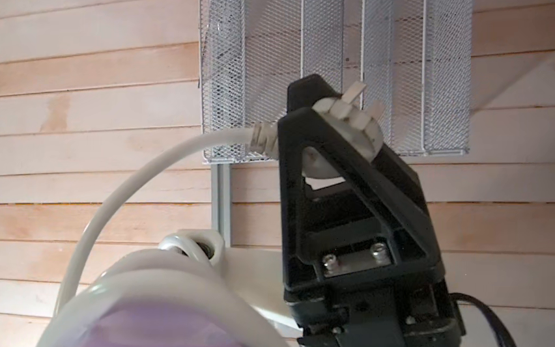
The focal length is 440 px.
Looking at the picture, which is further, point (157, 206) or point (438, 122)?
point (157, 206)

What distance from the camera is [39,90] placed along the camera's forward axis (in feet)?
2.26

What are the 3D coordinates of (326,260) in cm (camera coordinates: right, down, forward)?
(1.9, 3.7, 20.6)

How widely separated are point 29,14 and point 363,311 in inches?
28.32

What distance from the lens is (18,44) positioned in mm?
684

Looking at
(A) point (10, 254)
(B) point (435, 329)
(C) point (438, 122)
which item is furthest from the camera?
(A) point (10, 254)

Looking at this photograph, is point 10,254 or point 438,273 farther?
point 10,254

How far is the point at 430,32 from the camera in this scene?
586 millimetres

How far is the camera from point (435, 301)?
0.23 m

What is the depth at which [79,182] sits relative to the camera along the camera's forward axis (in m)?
0.69

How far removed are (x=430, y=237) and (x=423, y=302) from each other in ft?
0.15

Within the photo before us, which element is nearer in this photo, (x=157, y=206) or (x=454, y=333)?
(x=454, y=333)

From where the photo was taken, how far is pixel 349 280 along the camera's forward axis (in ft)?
0.68

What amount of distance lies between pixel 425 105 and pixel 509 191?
177 mm

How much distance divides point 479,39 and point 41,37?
0.64 meters

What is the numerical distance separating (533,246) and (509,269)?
0.127 ft

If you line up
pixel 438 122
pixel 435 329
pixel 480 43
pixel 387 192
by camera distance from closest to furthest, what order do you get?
pixel 387 192 < pixel 435 329 < pixel 438 122 < pixel 480 43

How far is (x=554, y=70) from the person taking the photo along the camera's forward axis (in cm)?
65.7

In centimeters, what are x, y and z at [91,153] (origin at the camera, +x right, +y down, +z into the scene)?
(-31.5, -3.4, 69.1)

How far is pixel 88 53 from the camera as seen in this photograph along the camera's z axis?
68.1 centimetres

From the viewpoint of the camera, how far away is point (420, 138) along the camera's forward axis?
59.2 centimetres

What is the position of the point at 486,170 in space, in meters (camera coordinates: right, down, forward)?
(0.258, 0.001, 0.670)

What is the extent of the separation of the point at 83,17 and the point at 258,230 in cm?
42.9
